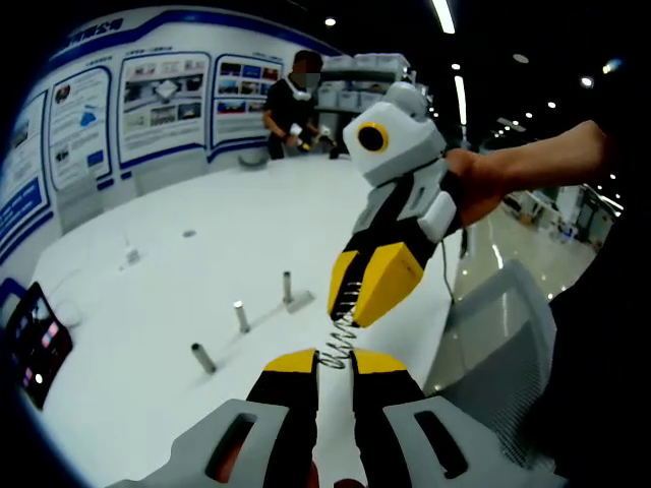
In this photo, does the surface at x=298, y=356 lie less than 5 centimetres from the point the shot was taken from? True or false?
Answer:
false
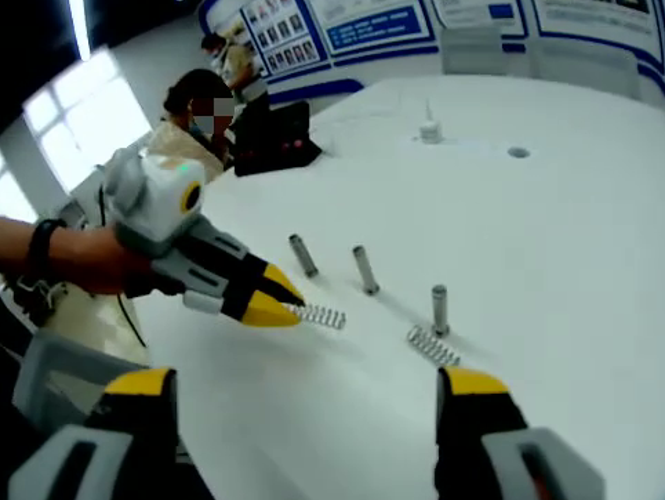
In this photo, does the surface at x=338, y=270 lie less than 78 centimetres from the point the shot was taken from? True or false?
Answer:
true
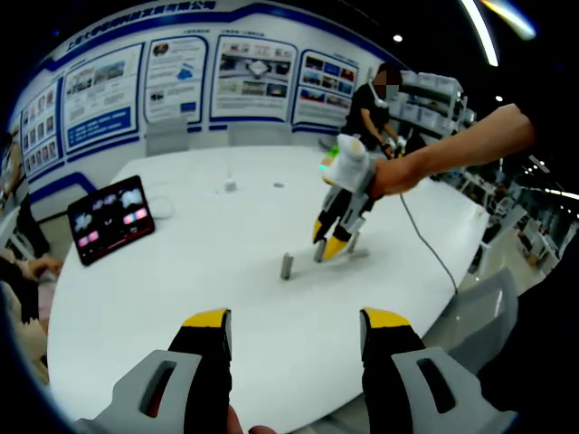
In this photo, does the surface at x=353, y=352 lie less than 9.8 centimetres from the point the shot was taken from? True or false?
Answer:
false
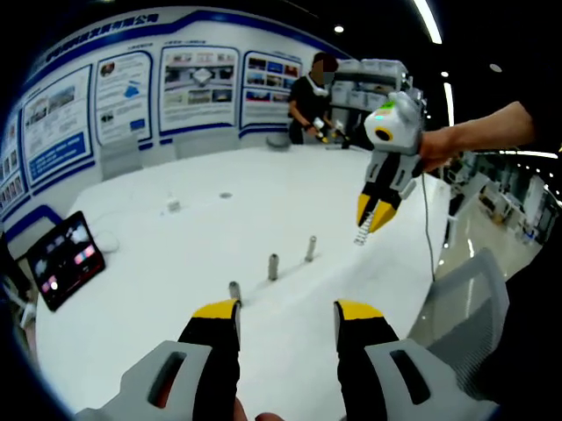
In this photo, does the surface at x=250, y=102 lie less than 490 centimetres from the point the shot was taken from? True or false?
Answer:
true
